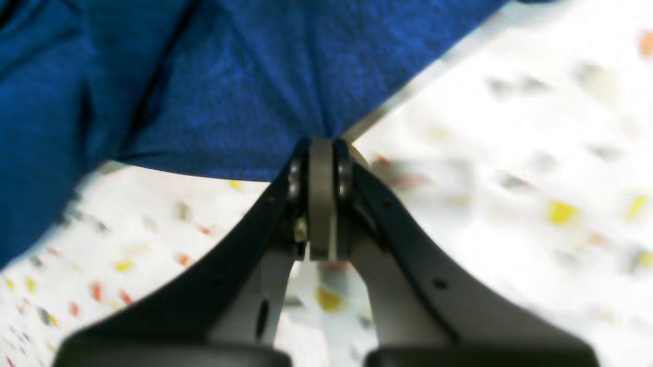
(1) Depth reading at the spot at pixel (230,77) (cm)? Format: JSON
Solution: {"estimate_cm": 12.0}
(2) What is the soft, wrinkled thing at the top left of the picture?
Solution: It is a piece of cloth.
(3) Quick one: depth of the spot at (521,74) (cm)? Format: JSON
Solution: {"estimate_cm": 9.9}
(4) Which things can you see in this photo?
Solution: A blue cloth, a speckled white surface and a black gripper.
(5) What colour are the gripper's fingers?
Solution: Black.
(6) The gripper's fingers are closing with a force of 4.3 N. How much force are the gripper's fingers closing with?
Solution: 4.3 N.
(7) Can you measure the spot at pixel (230,77) to the table at pixel (509,178) (cm)? Format: JSON
Solution: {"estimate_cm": 12.0}
(8) Please report the distance between the lens and the table at pixel (509,178). [cm] Format: JSON
Solution: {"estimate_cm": 10.6}
